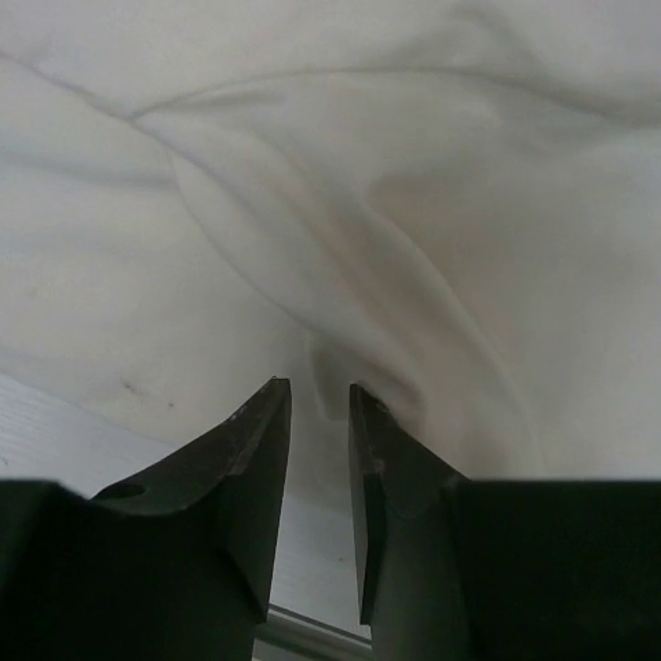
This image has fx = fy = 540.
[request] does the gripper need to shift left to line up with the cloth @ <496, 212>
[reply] Nope
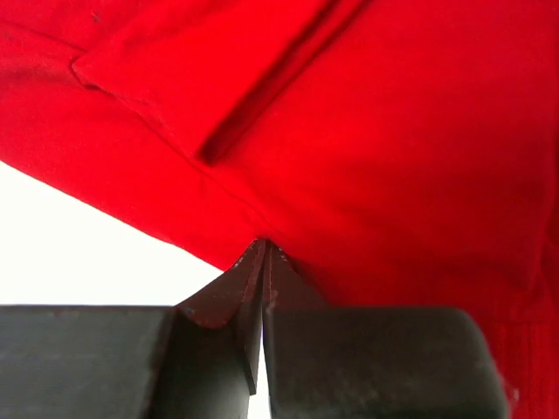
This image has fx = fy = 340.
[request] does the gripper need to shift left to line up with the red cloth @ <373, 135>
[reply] Nope
